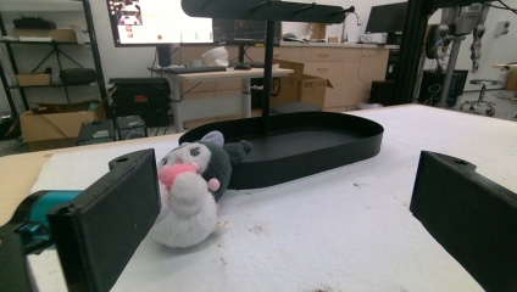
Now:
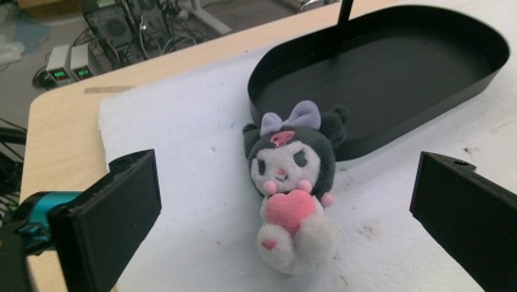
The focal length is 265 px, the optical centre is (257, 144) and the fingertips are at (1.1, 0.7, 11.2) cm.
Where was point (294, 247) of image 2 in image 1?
[168, 198]
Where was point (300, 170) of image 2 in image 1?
[192, 158]
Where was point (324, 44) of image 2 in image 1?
[254, 131]
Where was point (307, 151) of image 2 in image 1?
[202, 147]
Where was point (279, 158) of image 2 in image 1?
[179, 152]
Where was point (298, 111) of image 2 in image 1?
[207, 136]
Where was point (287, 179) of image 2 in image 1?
[181, 164]
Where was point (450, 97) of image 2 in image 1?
[337, 145]
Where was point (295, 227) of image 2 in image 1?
[172, 179]
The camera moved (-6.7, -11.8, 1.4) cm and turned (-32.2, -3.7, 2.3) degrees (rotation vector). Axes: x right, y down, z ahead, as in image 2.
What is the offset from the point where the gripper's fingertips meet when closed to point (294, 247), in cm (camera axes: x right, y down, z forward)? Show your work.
Match in image 1: (168, 198)
Lens distortion: small
Without the rotation = (168, 198) rotated by (32.2, 3.7, -2.3) degrees = (183, 48)
Disparity in y = 48 - 247 = -199 px
Pixels from centre = 48 - 144 = -96 px
Depth = (focal length * move down - pixels from centre * move ahead) / disparity = (265 * (-11.8) - (-96) * 1.4) / (-199) = (-3127 - (-134.4)) / (-199) = -2992.6 / (-199) = 15.0 cm
Right of the camera = (x - centre x) * depth / focal length = (294 - 257) * 15.0 / 265 = 2.1 cm
Down from the camera = (y - centre y) * depth / focal length = (247 - 144) * 15.0 / 265 = 5.8 cm
From the fingertips = (right, down, depth) - fingertips = (2.1, 5.8, 15.0) - (1.1, 0.7, 11.2) = (1.0, 5.1, 3.8) cm
Between the fingers? no
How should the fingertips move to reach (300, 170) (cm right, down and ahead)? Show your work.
Match in image 1: (192, 158)
Lens distortion: small
Without the rotation = (192, 158) rotated by (32.2, 3.7, -2.3) degrees = (200, 0)
Disparity in y = 0 - 170 = -170 px
Pixels from centre = 0 - 144 = -144 px
Depth = (focal length * move down - pixels from centre * move ahead) / disparity = (265 * (-11.8) - (-144) * 1.4) / (-170) = (-3127 - (-201.6)) / (-170) = -2925.4 / (-170) = 17.2 cm
Right of the camera = (x - centre x) * depth / focal length = (300 - 257) * 17.2 / 265 = 2.8 cm
Down from the camera = (y - centre y) * depth / focal length = (170 - 144) * 17.2 / 265 = 1.7 cm
From the fingertips = (right, down, depth) - fingertips = (2.8, 1.7, 17.2) - (1.1, 0.7, 11.2) = (1.7, 1.0, 6.0) cm
Between the fingers? no
